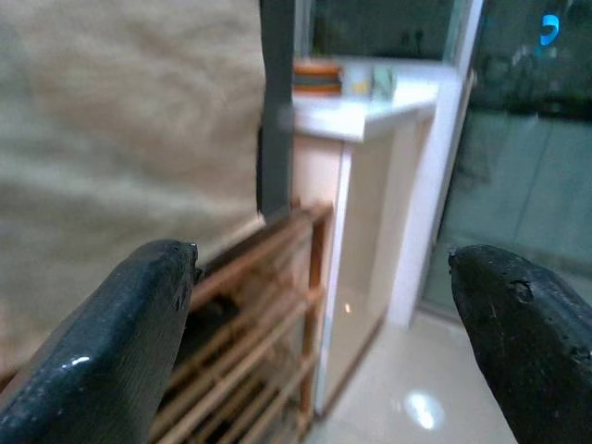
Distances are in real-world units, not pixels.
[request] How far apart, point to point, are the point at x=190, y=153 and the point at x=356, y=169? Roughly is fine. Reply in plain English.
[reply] Around 15 inches, point to point.
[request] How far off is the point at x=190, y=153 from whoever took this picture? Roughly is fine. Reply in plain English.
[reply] About 15 inches.
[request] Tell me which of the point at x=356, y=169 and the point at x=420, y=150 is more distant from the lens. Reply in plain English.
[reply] I'd go with the point at x=420, y=150.
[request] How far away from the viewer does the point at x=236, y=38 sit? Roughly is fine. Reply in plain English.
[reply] It's 15 inches away.
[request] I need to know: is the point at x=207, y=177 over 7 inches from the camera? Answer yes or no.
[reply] Yes.
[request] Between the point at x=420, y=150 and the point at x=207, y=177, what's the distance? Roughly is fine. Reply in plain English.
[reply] Best guess: 29 inches.
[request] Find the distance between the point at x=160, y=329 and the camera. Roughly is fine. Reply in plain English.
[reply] That's 3 inches.
